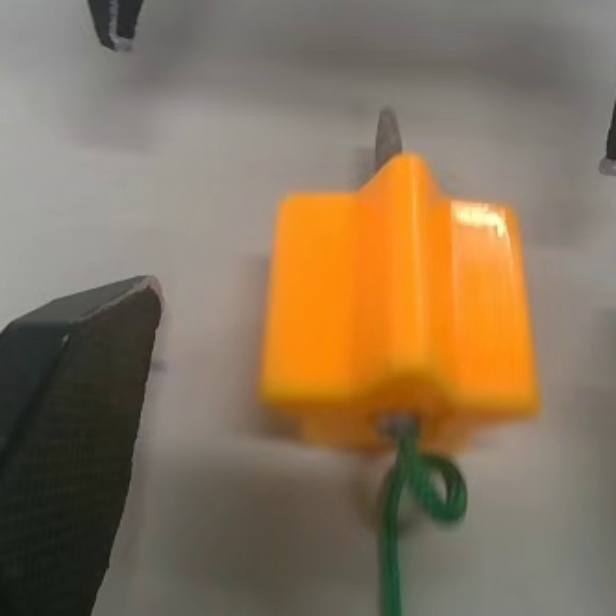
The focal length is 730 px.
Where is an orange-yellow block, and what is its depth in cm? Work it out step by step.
Position in the image: (396, 295)
Opposite edges: (269, 300), (526, 300)
Size in pixels = 526 - 269 = 257 px
Actual size ≈ 3.1 cm
Distance = focal length · actual size / size in pixels = 730 · 3.1 / 257 = 8.8 cm
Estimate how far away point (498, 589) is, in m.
0.09
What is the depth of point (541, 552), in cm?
9.5
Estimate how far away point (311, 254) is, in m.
0.09
